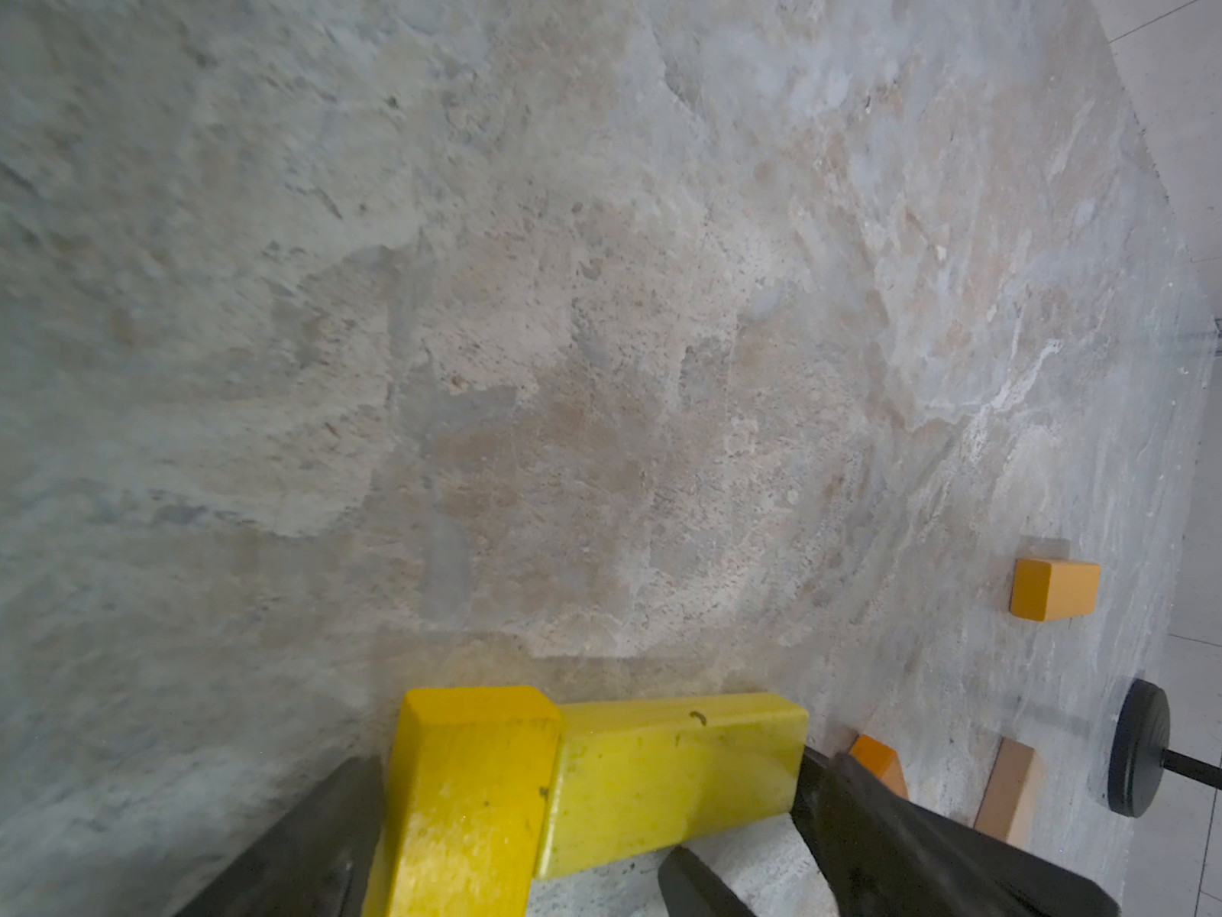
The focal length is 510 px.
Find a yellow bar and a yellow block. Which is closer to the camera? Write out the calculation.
Yellow bar: at (476, 743), depth ≈ 9.2 cm
Yellow block: at (669, 772), depth ≈ 11.9 cm
Compare the depths: 9.2 < 11.9
Closer: yellow bar
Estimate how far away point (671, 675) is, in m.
0.135
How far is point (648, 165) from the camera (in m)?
0.117
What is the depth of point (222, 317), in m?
0.077
